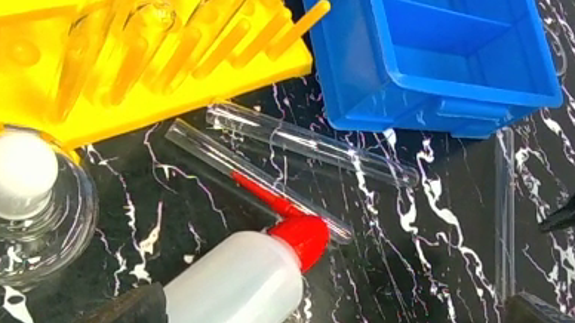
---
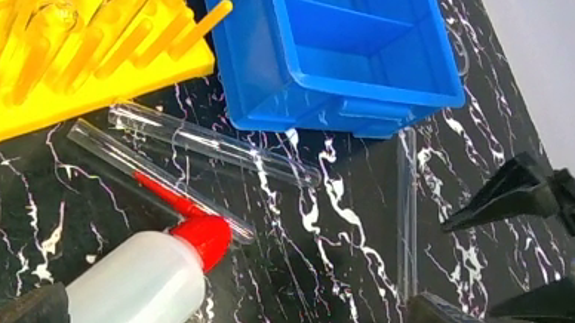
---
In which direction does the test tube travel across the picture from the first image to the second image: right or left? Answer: left
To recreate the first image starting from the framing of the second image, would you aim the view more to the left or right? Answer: left
